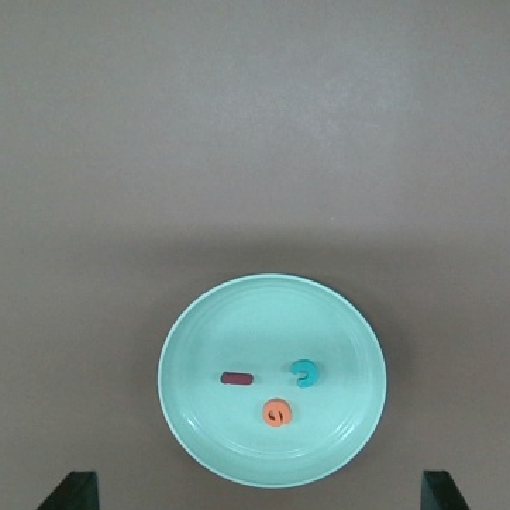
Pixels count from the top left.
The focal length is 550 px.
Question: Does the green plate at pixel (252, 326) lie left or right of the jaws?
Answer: I'm going with left.

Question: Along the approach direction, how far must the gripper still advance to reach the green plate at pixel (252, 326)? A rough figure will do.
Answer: The green plate at pixel (252, 326) is 0.32 m ahead.

